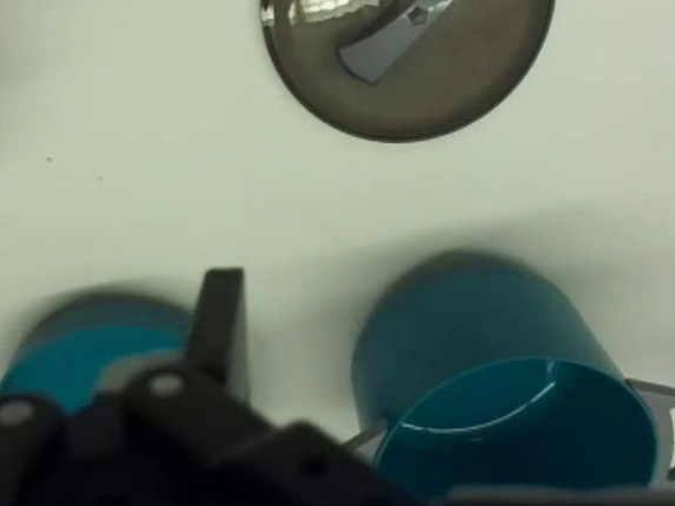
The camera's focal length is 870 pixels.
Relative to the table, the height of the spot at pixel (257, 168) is zero centimetres.
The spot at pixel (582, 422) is five centimetres above the table.
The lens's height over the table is thirty-three centimetres.
